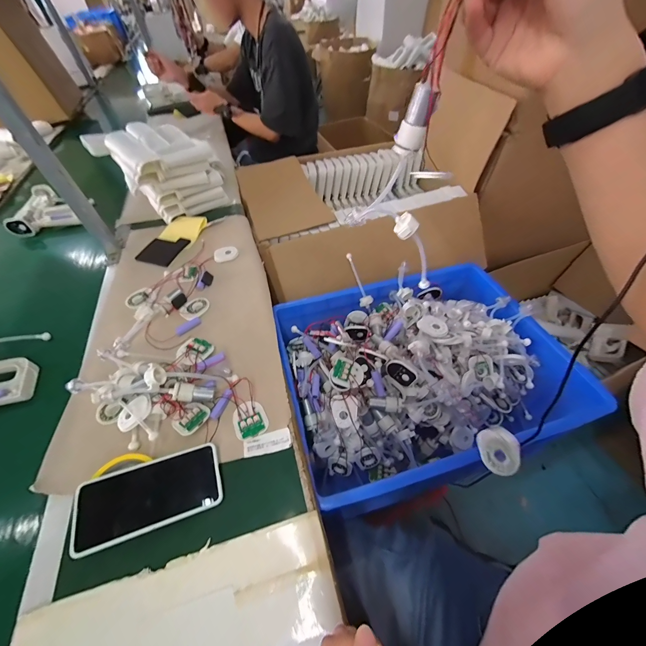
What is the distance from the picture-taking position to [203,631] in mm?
316

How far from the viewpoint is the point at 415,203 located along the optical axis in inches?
34.16

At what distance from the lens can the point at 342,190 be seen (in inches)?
42.96

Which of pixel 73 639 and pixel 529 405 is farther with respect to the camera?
pixel 529 405

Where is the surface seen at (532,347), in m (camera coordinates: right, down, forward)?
(0.430, 0.050, 0.591)

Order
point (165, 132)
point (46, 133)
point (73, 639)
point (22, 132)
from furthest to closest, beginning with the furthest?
1. point (46, 133)
2. point (165, 132)
3. point (22, 132)
4. point (73, 639)

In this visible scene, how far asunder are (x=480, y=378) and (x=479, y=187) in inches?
22.53

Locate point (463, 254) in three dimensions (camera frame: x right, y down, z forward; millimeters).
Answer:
(411, -202, 843)

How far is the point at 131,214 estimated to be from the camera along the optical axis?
31.97 inches

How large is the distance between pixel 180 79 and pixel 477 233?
132.9cm

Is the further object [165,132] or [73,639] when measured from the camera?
[165,132]

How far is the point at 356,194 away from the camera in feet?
3.655

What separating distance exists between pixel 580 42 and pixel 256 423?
20.00 inches

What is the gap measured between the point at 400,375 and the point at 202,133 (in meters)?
1.346

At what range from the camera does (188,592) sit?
1.090 ft

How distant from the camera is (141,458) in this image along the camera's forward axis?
40.1 centimetres

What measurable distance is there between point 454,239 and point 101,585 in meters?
0.988

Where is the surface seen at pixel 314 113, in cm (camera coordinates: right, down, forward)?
(-3.6, -93.4, 128.4)

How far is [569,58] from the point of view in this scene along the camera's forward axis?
21.3cm

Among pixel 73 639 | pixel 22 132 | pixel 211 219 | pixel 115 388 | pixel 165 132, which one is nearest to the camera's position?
pixel 73 639

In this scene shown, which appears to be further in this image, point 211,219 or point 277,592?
point 211,219

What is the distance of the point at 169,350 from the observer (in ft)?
1.724

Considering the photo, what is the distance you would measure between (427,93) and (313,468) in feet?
1.960
